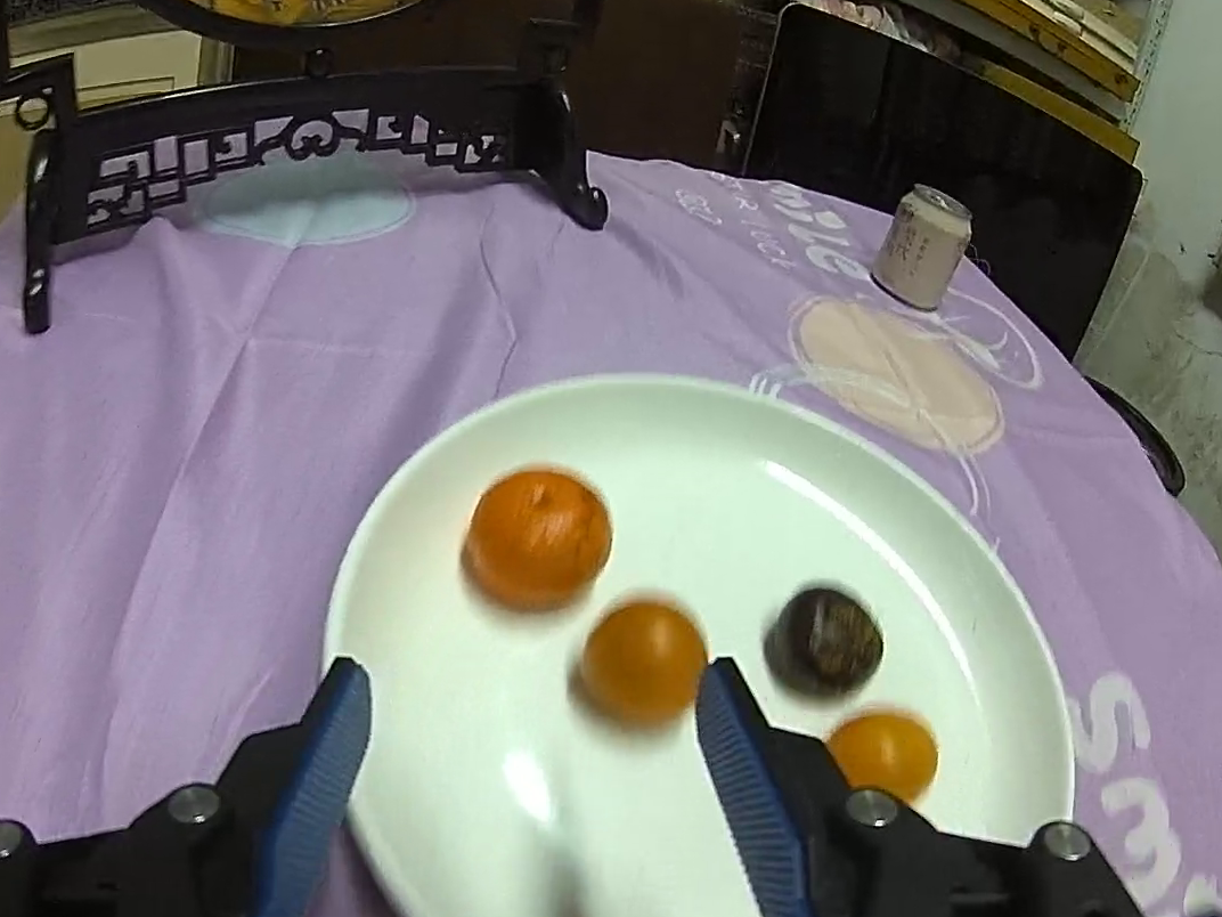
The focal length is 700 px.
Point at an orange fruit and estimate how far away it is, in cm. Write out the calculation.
Pixel: (539, 535)
Opposite edges: (511, 607), (565, 473)
Span in pixels = sqrt((565 - 511)^2 + (607 - 473)^2) = 144 px
Real span: about 4.5 cm
Distance = focal length * real span / span in pixels = 700 * 4.5 / 144 = 21.9 cm
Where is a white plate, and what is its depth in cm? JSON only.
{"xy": [559, 854], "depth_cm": 17.2}
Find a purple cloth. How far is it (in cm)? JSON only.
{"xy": [46, 571], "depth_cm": 20.9}
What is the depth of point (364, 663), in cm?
18.2
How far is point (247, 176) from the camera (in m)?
0.402
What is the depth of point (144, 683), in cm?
18.7
